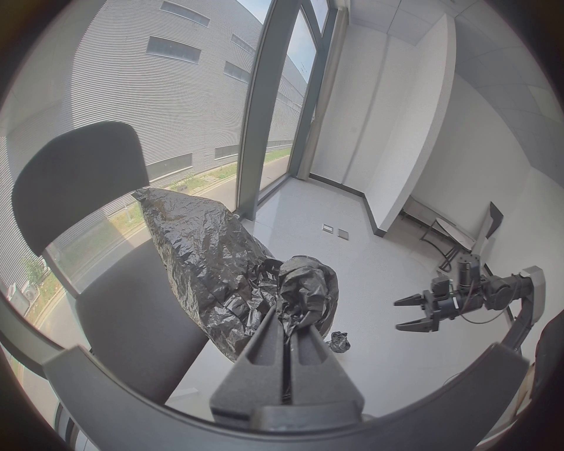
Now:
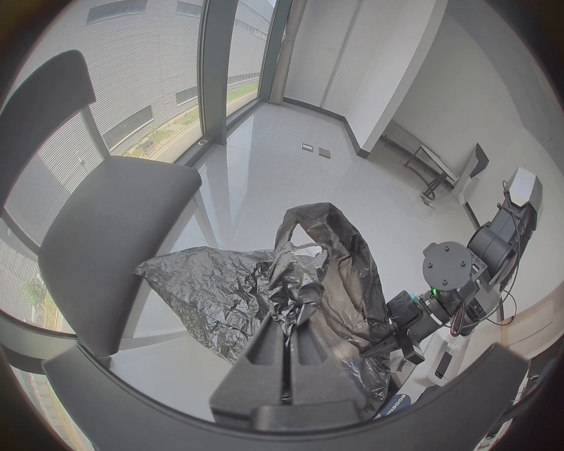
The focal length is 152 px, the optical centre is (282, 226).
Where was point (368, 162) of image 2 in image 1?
[385, 241]
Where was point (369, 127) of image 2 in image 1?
[388, 204]
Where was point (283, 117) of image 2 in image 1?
[307, 194]
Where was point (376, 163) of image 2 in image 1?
[392, 242]
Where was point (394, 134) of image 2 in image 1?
[411, 208]
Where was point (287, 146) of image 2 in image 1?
[309, 226]
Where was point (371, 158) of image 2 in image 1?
[388, 237]
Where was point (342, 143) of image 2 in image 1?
[361, 222]
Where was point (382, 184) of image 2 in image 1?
[397, 264]
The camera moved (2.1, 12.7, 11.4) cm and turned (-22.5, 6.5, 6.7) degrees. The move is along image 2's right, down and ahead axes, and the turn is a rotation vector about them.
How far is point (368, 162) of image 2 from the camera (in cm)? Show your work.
Match in image 1: (385, 241)
Lens distortion: too large to triangulate
Depth by eye ~ 149.8 cm
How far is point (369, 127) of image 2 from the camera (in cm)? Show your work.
Match in image 1: (388, 204)
Lens distortion: too large to triangulate
Depth by eye ~ 133.1 cm
